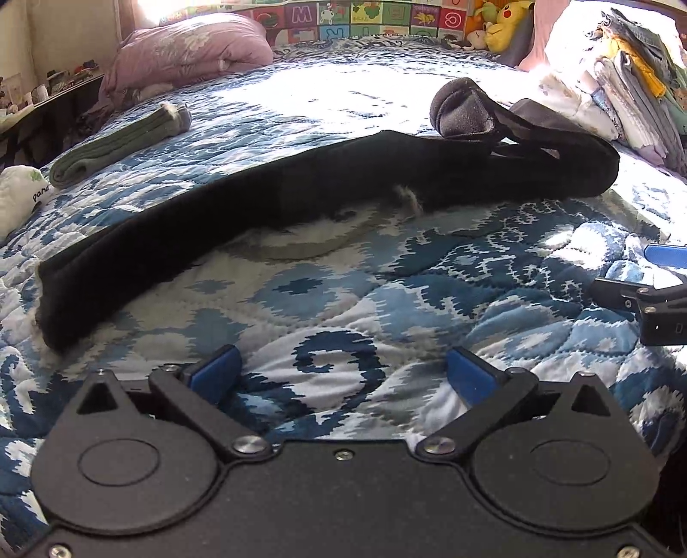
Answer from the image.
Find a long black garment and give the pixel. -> 266,206
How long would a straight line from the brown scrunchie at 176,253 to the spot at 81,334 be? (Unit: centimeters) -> Not found
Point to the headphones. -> Not found
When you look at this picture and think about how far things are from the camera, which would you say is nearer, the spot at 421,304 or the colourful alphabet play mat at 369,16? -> The spot at 421,304
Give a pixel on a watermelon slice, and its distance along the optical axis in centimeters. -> Watermelon slice not visible
